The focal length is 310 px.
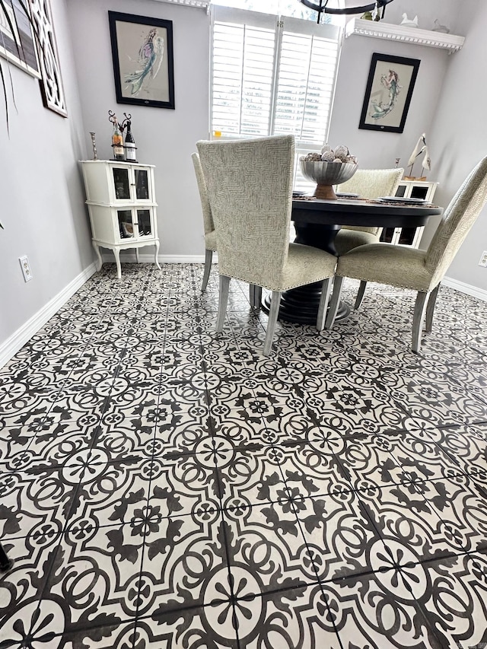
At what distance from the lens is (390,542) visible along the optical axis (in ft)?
2.83

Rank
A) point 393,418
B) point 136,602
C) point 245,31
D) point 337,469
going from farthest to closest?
1. point 245,31
2. point 393,418
3. point 337,469
4. point 136,602

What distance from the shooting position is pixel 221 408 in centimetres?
134

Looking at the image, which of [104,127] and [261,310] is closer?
[261,310]

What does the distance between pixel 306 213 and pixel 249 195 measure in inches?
14.1

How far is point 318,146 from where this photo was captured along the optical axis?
3365 mm

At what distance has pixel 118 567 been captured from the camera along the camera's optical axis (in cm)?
77

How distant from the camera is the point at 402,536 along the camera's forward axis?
88 centimetres

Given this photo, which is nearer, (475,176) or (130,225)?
(475,176)

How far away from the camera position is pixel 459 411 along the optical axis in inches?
55.1

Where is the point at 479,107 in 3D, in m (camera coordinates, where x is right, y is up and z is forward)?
(2.22, 2.04, 2.93)

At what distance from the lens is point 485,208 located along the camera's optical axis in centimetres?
287

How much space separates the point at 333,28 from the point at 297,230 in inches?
93.5

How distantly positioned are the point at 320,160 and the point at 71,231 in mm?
1968

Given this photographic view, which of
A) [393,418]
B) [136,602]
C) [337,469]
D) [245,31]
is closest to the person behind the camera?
[136,602]

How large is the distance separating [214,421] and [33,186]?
1806mm

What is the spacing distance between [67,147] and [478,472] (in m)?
3.27

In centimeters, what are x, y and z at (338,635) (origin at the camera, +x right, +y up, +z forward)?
(21, -68, 68)

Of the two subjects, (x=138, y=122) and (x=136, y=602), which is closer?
(x=136, y=602)

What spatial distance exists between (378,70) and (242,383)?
3.61 metres

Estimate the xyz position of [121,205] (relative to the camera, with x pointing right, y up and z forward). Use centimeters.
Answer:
(-106, 104, 269)

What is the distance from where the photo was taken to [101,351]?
5.58 feet

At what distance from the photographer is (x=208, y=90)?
2959mm
